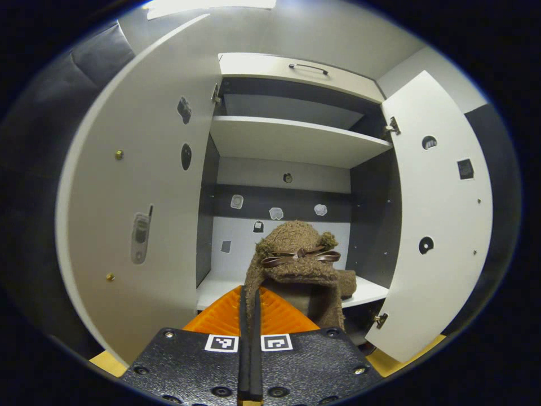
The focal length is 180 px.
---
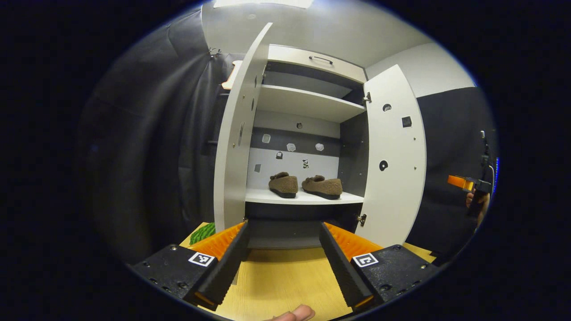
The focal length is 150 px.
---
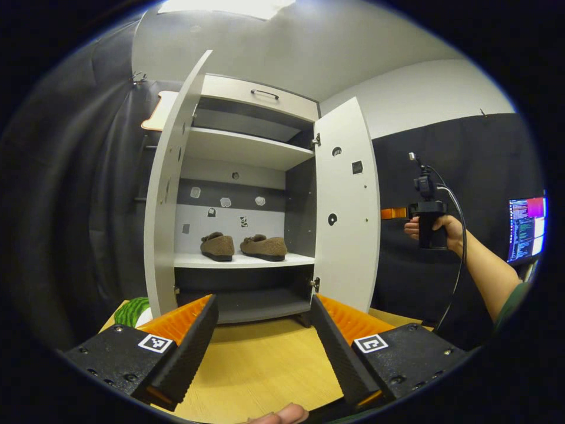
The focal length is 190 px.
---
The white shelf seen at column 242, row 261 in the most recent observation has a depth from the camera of 544 mm.
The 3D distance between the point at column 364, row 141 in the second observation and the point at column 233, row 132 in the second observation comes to 536 mm.
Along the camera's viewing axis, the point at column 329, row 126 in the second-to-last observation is 725 mm out.
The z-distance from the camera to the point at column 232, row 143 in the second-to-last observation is 185 mm.
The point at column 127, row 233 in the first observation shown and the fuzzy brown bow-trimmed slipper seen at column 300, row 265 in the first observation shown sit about 135 mm from each other.
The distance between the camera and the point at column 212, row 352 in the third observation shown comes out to 384 mm.
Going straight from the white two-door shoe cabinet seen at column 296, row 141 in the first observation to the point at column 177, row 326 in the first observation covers 505 mm.
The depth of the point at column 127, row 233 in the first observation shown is 97 mm.
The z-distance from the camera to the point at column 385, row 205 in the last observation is 1048 mm.
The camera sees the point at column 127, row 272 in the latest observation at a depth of 591 mm.
